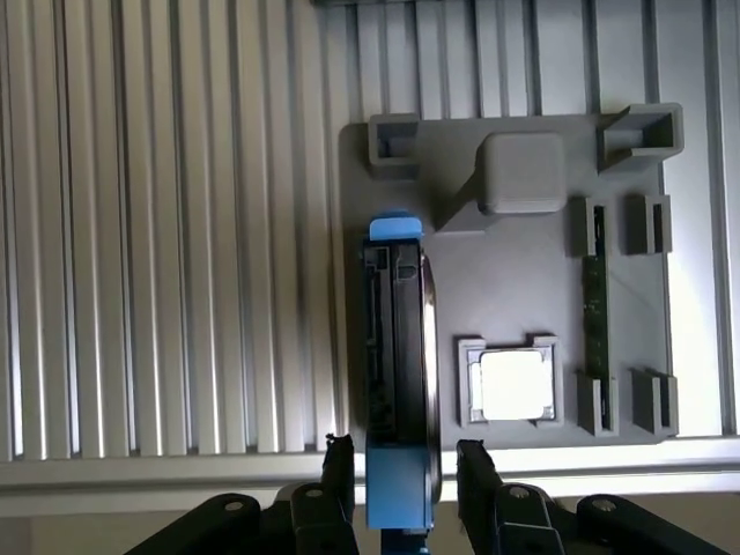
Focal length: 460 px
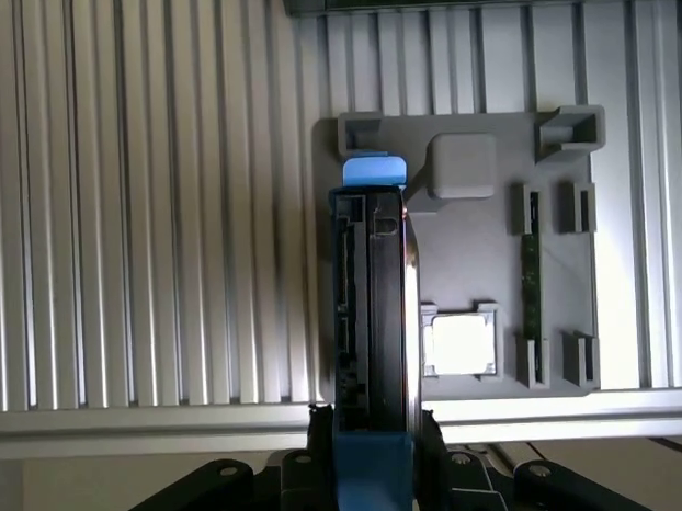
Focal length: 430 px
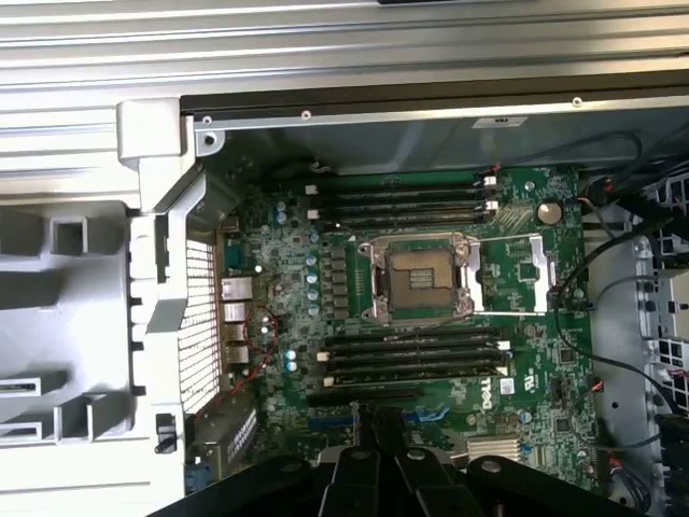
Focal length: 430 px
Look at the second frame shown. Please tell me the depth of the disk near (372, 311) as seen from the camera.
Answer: Approximately 113 mm
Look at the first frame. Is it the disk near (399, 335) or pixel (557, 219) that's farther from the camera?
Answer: Pixel (557, 219)
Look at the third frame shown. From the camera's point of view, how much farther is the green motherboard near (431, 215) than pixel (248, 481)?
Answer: Approximately 267 mm
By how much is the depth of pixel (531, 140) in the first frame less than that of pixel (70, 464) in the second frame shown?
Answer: 176 mm
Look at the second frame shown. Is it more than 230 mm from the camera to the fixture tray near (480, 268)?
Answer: Yes
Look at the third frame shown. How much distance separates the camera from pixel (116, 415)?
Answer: Approximately 355 mm
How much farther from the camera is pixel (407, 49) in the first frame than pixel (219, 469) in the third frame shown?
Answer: 52 mm
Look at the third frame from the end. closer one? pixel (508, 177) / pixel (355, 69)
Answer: Pixel (508, 177)
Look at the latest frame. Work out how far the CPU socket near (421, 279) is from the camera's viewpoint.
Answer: Approximately 360 mm
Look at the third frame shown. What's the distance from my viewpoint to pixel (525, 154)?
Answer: Approximately 329 mm
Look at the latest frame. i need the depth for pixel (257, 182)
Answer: Approximately 353 mm
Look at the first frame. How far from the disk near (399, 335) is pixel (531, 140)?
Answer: Approximately 81 mm
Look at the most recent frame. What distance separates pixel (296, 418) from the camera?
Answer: Approximately 354 mm
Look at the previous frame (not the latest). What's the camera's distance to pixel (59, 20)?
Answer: Approximately 336 mm
